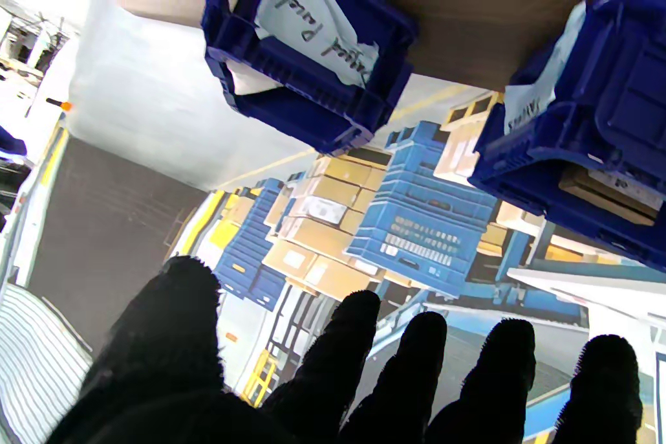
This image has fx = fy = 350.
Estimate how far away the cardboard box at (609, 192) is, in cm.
37.1
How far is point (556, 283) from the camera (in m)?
0.473
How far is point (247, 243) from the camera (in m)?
0.636
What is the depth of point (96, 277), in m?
0.753
